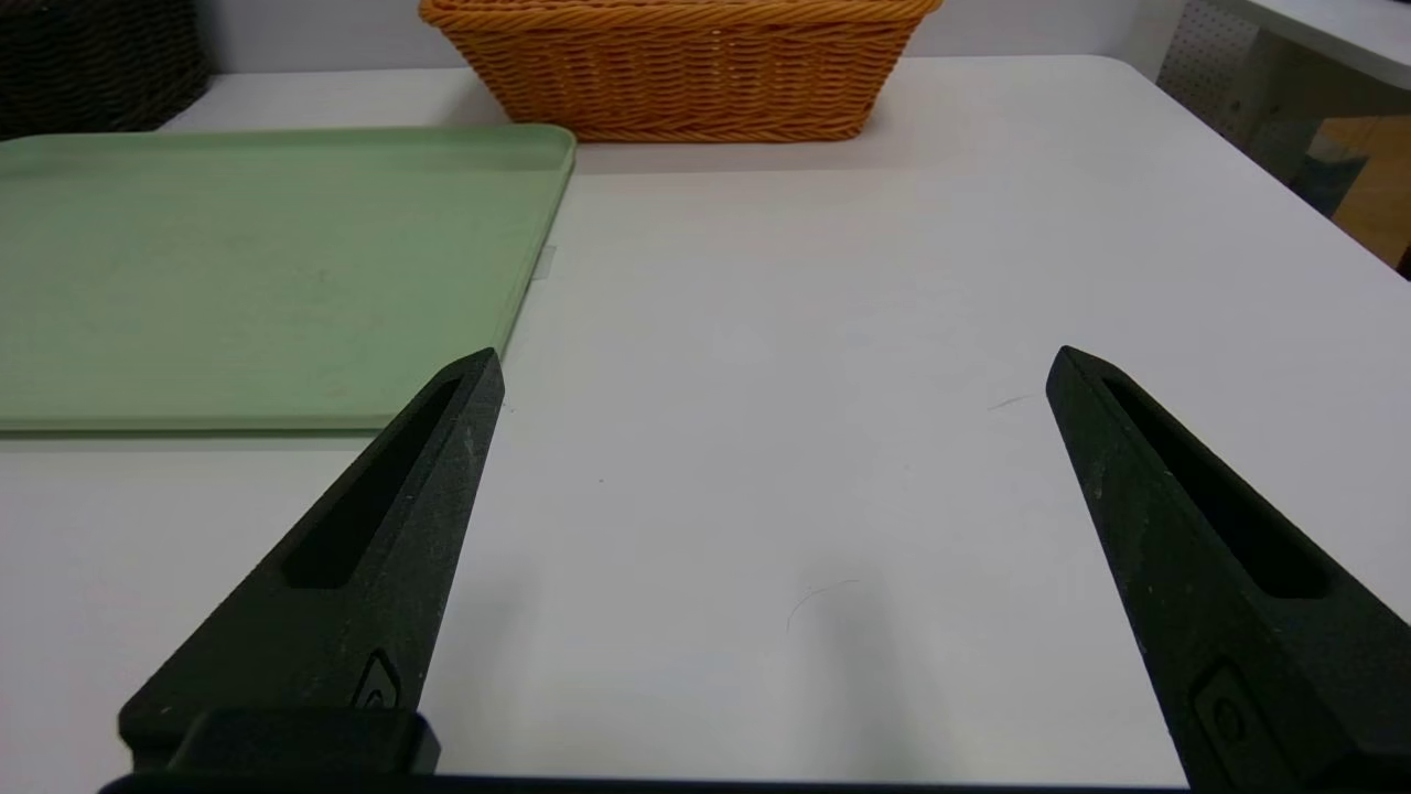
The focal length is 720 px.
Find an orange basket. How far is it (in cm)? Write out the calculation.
Location: (684, 76)
Edge pixels: (474, 71), (892, 71)
Size in the image = 892 − 474 = 418 px
Actual size ≈ 24.4 cm
Depth = focal length × actual size ÷ size in the image = 720 × 24.4 ÷ 418 = 42.0 cm
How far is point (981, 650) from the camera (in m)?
0.195
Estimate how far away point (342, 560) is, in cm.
8.1
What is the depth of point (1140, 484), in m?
0.090
